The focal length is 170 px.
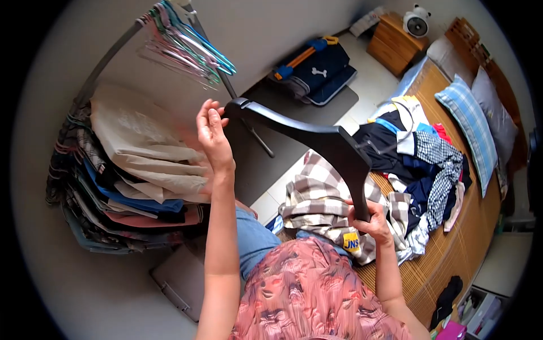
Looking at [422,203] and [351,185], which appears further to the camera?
[422,203]

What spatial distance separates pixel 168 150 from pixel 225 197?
0.303 m

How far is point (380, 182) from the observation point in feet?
1.844

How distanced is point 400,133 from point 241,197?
0.915m

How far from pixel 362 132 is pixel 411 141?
0.215m

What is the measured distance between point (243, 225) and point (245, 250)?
95mm

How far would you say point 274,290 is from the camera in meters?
0.264

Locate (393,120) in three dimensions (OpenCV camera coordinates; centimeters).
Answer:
(50.7, -20.9, 57.8)

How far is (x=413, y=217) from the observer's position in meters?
0.484

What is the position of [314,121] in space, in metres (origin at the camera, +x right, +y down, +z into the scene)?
(0.303, -0.345, 1.185)

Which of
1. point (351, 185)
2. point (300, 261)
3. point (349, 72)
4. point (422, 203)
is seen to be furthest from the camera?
point (349, 72)

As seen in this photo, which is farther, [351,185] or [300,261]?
[300,261]

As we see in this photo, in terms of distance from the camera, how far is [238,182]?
105.8cm

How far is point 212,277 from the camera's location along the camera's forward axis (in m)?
0.269

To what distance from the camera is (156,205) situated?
1.352 feet

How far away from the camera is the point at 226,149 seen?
276mm

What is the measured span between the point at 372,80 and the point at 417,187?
1012mm

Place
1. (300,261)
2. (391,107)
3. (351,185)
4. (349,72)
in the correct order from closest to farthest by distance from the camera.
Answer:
1. (351,185)
2. (300,261)
3. (391,107)
4. (349,72)

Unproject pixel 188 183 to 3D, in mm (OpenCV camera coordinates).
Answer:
(-252, 41, 488)

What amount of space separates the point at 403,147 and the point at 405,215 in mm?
260

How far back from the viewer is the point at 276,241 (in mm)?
546

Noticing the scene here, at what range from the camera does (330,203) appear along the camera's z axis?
497mm
